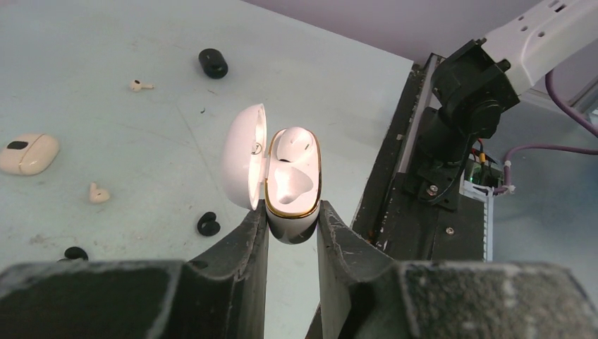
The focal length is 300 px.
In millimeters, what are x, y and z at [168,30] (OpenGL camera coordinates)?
(-249, 262, -563)

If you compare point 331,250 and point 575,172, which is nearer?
point 331,250

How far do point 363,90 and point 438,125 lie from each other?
0.17 metres

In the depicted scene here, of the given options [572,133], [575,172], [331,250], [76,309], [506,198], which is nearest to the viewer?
[76,309]

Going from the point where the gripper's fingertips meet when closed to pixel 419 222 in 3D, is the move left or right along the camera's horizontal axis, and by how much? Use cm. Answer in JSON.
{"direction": "right", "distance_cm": 14.3}

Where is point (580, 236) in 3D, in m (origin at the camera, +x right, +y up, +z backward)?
(0.357, -0.085, -0.385)

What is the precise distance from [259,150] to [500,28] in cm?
34.9

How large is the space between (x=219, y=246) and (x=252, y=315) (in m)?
0.02

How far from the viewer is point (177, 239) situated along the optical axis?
0.31 metres

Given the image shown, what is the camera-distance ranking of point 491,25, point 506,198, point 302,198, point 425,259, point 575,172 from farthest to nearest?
point 491,25 > point 575,172 > point 506,198 > point 425,259 > point 302,198

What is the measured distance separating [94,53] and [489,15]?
0.70 m

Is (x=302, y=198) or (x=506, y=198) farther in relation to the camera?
(x=506, y=198)

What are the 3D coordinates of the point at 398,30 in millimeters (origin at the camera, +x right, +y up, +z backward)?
(208, 301, -648)

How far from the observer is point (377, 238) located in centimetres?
34.2

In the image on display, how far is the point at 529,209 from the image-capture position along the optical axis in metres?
0.40

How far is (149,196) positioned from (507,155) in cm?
50.2

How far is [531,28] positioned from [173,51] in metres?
0.51

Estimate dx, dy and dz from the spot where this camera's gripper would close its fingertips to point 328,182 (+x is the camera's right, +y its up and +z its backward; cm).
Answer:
(3.8, 0.2, -23.6)

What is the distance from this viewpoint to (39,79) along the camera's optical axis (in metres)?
0.43

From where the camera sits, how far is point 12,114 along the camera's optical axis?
37.9 centimetres

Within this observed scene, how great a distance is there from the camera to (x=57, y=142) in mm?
348

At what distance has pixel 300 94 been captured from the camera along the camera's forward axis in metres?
0.49

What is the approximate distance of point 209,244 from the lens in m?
0.31

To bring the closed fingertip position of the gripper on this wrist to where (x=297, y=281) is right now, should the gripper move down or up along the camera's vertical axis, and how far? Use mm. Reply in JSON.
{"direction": "down", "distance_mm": 92}

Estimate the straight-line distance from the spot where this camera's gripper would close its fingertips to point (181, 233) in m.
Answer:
0.21

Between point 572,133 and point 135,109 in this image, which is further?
point 572,133

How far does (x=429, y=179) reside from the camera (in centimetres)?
39.1
